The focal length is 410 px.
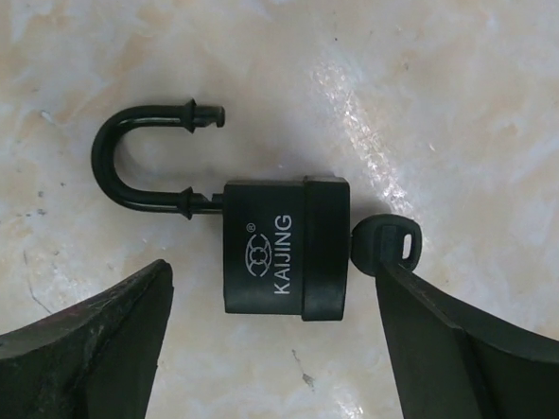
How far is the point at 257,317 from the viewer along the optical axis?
0.615 feet

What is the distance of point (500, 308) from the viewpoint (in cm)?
19.3

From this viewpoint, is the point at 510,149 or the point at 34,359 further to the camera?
the point at 510,149

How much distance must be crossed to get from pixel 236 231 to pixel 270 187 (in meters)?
0.021

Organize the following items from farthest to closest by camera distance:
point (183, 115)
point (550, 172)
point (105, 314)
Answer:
1. point (550, 172)
2. point (183, 115)
3. point (105, 314)

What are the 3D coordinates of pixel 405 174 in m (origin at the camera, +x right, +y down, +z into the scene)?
(0.055, -0.015, 0.176)

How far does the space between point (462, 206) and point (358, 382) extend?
3.85 inches

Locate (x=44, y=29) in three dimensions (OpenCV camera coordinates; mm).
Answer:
(-89, -68, 157)

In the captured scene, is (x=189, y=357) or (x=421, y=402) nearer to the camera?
(x=421, y=402)

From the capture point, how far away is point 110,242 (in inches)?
6.94

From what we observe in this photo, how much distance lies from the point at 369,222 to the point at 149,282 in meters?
0.090

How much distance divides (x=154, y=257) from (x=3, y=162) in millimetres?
71

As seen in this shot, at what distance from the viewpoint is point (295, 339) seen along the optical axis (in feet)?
0.627

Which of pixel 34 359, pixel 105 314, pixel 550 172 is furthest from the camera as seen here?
pixel 550 172

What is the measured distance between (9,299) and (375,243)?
6.29 inches

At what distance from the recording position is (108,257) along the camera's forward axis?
0.178 m

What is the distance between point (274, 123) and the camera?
0.169 metres

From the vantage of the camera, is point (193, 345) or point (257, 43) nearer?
point (257, 43)

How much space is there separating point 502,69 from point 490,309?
0.110 metres

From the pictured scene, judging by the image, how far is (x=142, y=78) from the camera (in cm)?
16.2

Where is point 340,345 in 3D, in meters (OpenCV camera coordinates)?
(0.029, 0.065, 0.193)

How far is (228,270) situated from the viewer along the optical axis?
0.156 meters

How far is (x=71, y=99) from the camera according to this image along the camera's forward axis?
0.163 metres
